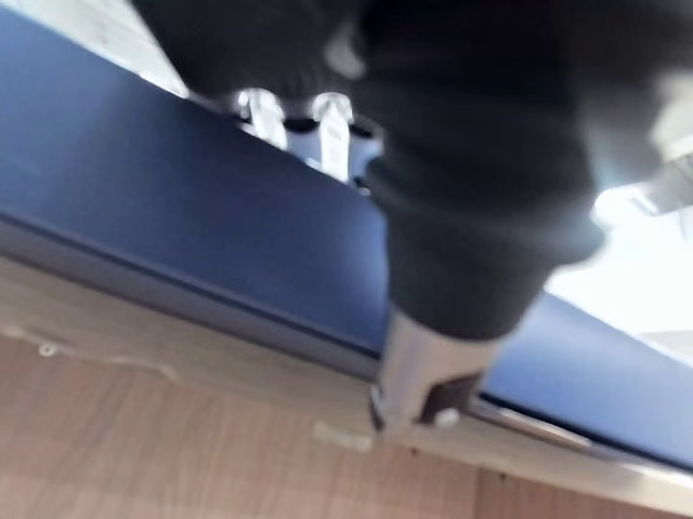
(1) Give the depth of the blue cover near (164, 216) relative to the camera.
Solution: roughly 79 mm
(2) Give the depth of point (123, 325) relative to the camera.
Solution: roughly 94 mm
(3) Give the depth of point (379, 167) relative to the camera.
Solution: roughly 61 mm
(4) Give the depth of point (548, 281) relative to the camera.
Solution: roughly 70 mm
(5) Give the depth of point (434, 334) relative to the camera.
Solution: roughly 73 mm
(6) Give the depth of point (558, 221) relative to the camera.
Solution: roughly 61 mm
